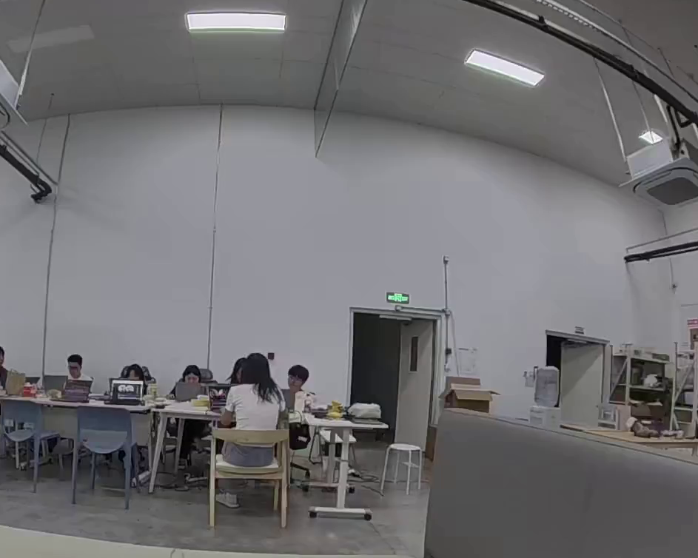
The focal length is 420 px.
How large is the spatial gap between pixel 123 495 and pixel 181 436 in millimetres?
1021

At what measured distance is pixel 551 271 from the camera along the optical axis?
7.578 meters

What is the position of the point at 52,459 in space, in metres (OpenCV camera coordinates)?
(-3.187, 1.877, 3.458)

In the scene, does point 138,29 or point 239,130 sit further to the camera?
point 239,130

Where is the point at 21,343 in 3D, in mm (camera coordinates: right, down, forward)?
(-4823, 727, 4901)

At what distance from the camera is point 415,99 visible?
6724mm

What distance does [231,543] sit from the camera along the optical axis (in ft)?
7.023

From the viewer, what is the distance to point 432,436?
6.081 m

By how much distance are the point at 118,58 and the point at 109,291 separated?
138.19 inches

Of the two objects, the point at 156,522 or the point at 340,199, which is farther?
the point at 340,199

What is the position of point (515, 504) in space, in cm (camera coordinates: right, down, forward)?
(40.7, 46.2, 82.9)

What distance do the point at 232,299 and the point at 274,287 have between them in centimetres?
63.9

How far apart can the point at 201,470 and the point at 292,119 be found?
5.612m

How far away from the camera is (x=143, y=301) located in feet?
18.218

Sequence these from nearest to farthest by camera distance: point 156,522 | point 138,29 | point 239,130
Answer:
point 156,522, point 138,29, point 239,130

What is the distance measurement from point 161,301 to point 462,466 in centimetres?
542.8

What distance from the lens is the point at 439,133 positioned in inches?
296.96

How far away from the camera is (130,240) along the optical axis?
5.720 metres

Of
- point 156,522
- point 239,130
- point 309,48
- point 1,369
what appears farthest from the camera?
point 239,130

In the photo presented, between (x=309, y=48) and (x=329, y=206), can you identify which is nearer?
(x=309, y=48)

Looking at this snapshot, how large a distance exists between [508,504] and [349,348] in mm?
5382

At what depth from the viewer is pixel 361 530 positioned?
266.4 centimetres

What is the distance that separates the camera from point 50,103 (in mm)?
5539
